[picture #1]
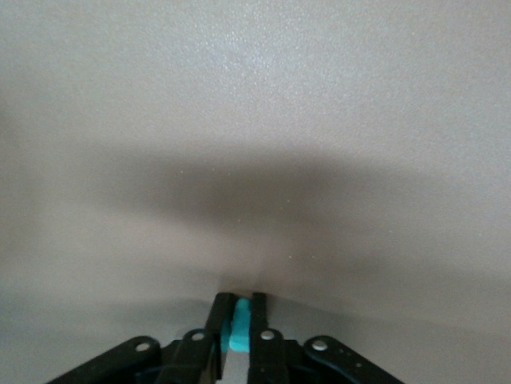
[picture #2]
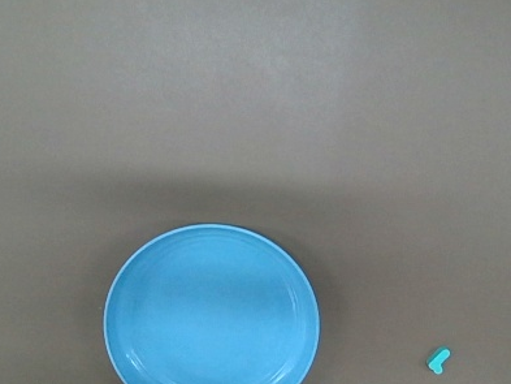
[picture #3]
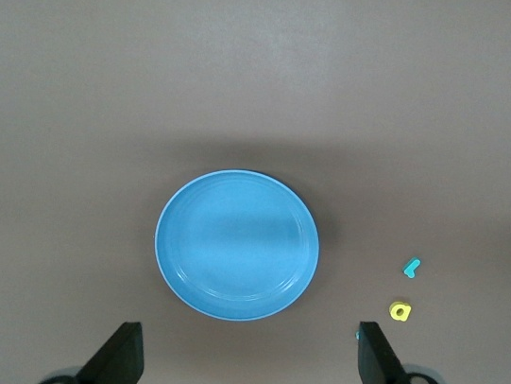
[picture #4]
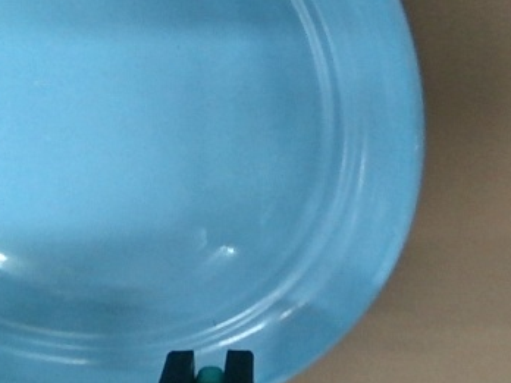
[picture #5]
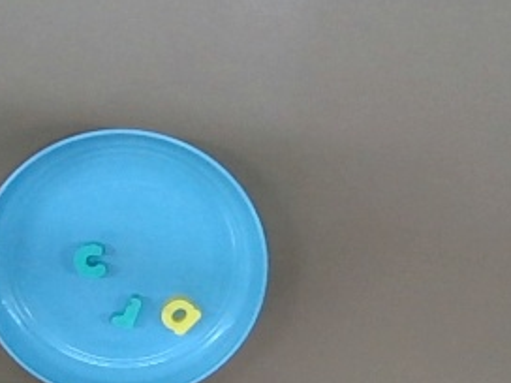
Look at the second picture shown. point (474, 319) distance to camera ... 49 centimeters
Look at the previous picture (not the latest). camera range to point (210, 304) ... 19 centimeters
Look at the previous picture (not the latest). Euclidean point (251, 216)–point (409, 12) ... 7 centimeters
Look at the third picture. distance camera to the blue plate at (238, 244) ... 47 centimeters
